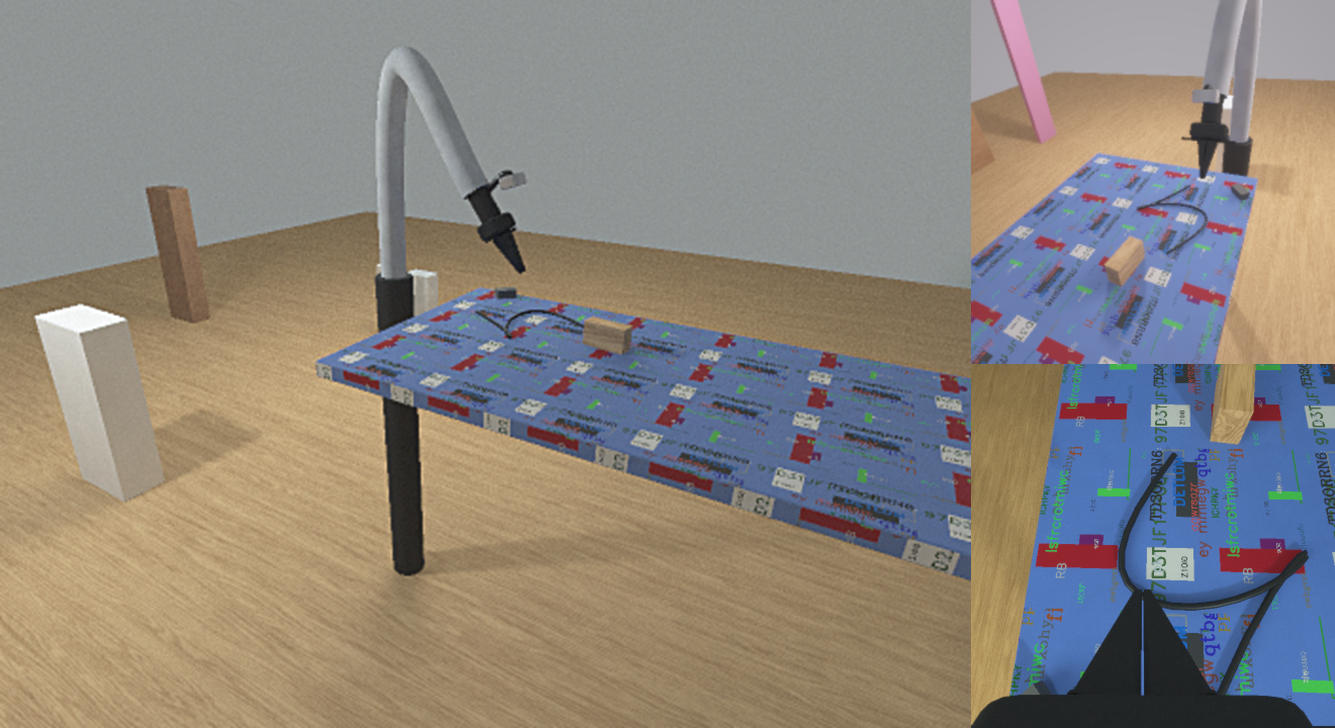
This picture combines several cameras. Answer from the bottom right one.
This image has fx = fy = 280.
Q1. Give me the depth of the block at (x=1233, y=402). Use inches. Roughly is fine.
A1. 10 in

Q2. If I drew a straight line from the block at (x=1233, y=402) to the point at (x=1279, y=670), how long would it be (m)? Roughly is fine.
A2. 0.24 m

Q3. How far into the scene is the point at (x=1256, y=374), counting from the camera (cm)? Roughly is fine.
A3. 33 cm

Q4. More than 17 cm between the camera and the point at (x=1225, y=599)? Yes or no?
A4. yes

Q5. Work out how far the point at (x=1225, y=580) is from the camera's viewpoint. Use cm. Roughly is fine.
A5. 25 cm

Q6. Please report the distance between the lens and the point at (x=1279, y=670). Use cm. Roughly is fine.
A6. 23 cm

